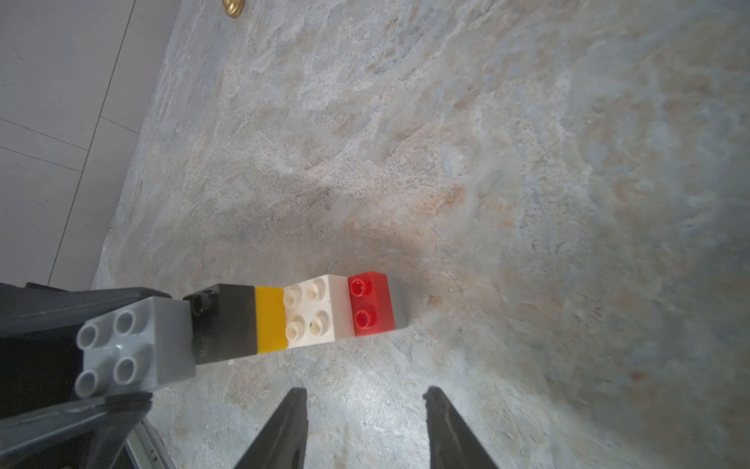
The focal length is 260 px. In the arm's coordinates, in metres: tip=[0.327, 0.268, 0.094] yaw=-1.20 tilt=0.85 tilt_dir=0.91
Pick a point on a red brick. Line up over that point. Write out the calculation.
Red brick: at (372, 304)
Where the gripper would land: (430, 365)
Error right in the image ≈ -0.019 m
Error up in the image ≈ 0.033 m
Image right, in the arm's axes = (cos(yaw), sin(yaw)) = (cos(-1.20), sin(-1.20)) = (0.362, -0.932)
Image up, in the arm's axes = (-sin(yaw), cos(yaw)) = (0.932, 0.362)
Move = error right × image right + error up × image up = -0.019 × (0.362, -0.932) + 0.033 × (0.932, 0.362) = (0.024, 0.030) m
New position = tip + move = (0.327, 0.268) + (0.024, 0.030) = (0.351, 0.298) m
Length of the move = √(0.024² + 0.030²) = 0.038 m
Already lined up (within 0.02 m)? 0.038 ≥ 0.02, so no
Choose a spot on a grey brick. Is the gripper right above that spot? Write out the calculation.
Grey brick: at (134, 349)
Where the gripper would land: (430, 365)
Error right in the image ≈ -0.089 m
Error up in the image ≈ 0.014 m
Image right, in the arm's axes = (cos(yaw), sin(yaw)) = (cos(-1.20), sin(-1.20)) = (0.362, -0.932)
Image up, in the arm's axes = (-sin(yaw), cos(yaw)) = (0.932, 0.362)
Move = error right × image right + error up × image up = -0.089 × (0.362, -0.932) + 0.014 × (0.932, 0.362) = (-0.019, 0.088) m
New position = tip + move = (0.327, 0.268) + (-0.019, 0.088) = (0.308, 0.356) m
Length of the move = √((-0.019)² + 0.088²) = 0.090 m
Lined up (within 0.02 m)? 0.090 ≥ 0.02, so no
